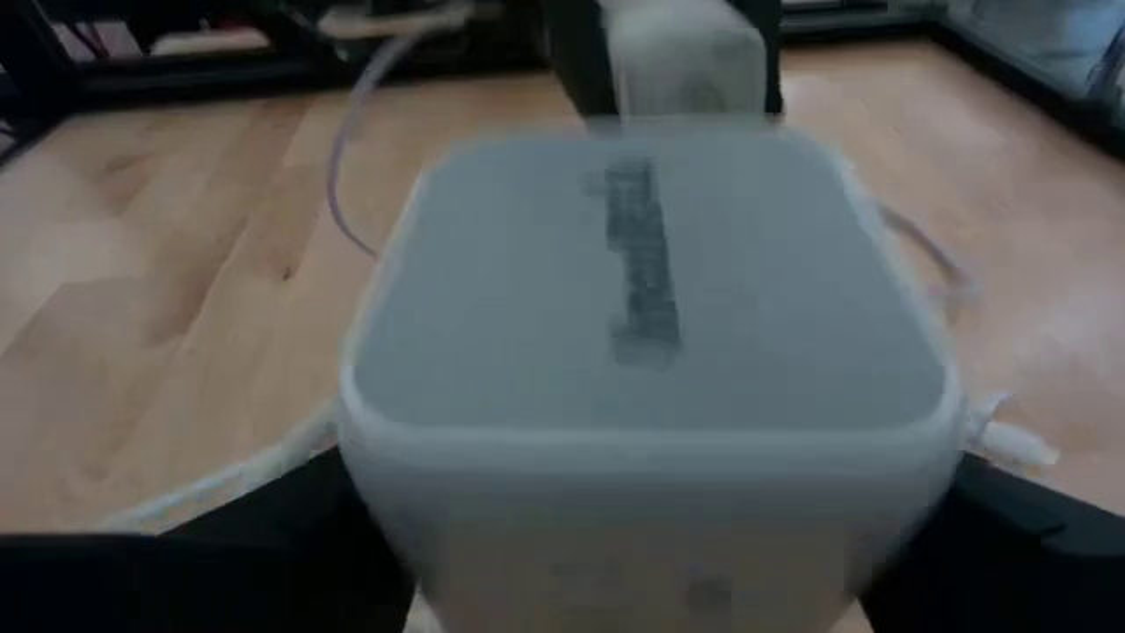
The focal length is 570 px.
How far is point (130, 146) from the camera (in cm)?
41.5
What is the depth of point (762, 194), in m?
0.07
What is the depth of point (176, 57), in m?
0.49
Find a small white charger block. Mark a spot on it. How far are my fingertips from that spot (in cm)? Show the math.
Where the fingertips would meet: pixel (623, 415), depth ~ 10.9 cm
Small white charger block: pixel (654, 424), depth ~ 4.8 cm
Forward = object depth - fingertip depth = 4.8 - 10.9 = -6.1 cm
Right of the fingertips ~ -0.3 cm
Down from the fingertips ~ -1.0 cm
Total distance = sqrt(forward**2 + right**2 + down**2) = sqrt((-6.1)**2 + (-0.3)**2 + (-1.0)**2) = 6.2 cm
